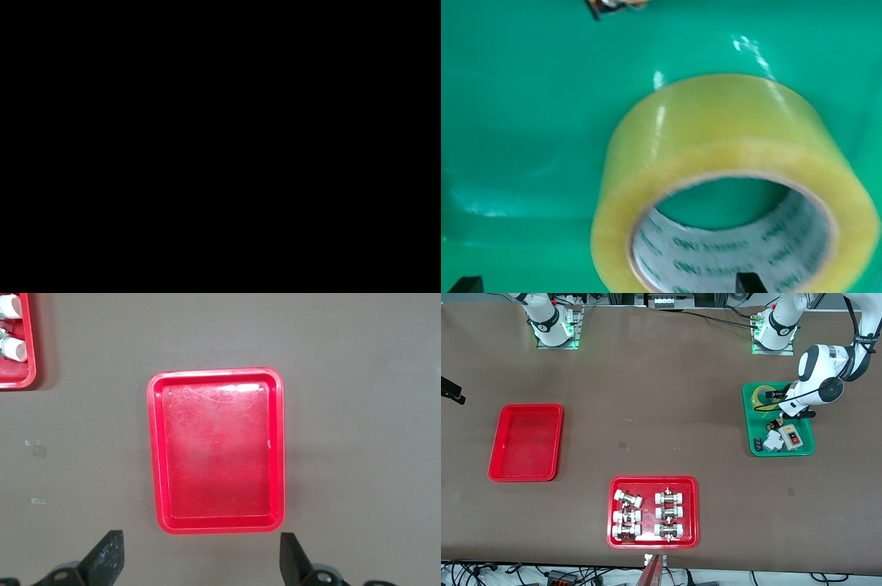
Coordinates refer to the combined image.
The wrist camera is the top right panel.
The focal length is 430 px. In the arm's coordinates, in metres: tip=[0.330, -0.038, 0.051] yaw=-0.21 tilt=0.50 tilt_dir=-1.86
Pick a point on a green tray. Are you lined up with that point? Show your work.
Green tray: at (482, 72)
Spot straight below the gripper: (614, 258)
Gap right in the image ≈ -0.058 m
Gap up in the image ≈ 0.061 m
Image right, in the arm's axes = (cos(yaw), sin(yaw)) = (cos(-0.21), sin(-0.21)) = (0.978, -0.208)
Image up, in the arm's axes = (-sin(yaw), cos(yaw)) = (0.208, 0.978)
Move = gap right * image right + gap up * image up = -0.058 * (0.978, -0.208) + 0.061 * (0.208, 0.978) = (-0.044, 0.072) m
New position = tip + move = (0.330, -0.038) + (-0.044, 0.072) = (0.286, 0.034) m
Length of the move = sqrt((-0.044)^2 + 0.072^2) = 0.084 m
Lined up (within 0.02 m)? 0.084 >= 0.02, so no
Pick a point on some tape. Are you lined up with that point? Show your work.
Tape: at (735, 205)
Spot straight below the gripper: (614, 258)
Gap right in the image ≈ 0.058 m
Gap up in the image ≈ -0.016 m, ignoring height (the point only appears above the landing spot because of the viewpoint)
Image right, in the arm's axes = (cos(yaw), sin(yaw)) = (cos(-0.21), sin(-0.21)) = (0.978, -0.208)
Image up, in the arm's axes = (-sin(yaw), cos(yaw)) = (0.208, 0.978)
Move = gap right * image right + gap up * image up = 0.058 * (0.978, -0.208) + (-0.016) * (0.208, 0.978) = (0.053, -0.028) m
New position = tip + move = (0.330, -0.038) + (0.053, -0.028) = (0.383, -0.066) m
Length of the move = sqrt(0.053^2 + (-0.028)^2) = 0.060 m
Lined up (within 0.02 m)? 0.060 >= 0.02, so no
